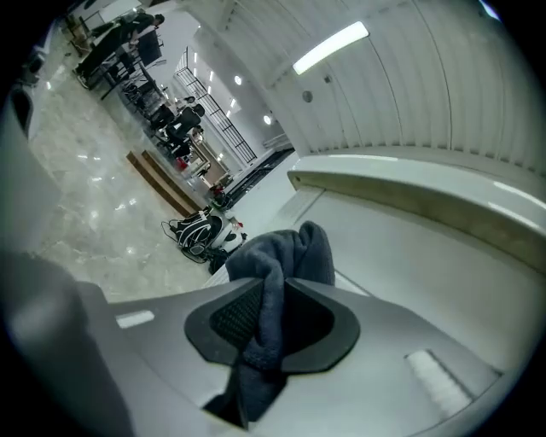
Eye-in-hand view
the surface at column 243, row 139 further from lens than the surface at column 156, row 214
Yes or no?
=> yes
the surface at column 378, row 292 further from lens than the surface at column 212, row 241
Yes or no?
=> no
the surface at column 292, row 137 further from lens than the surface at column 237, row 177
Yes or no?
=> no
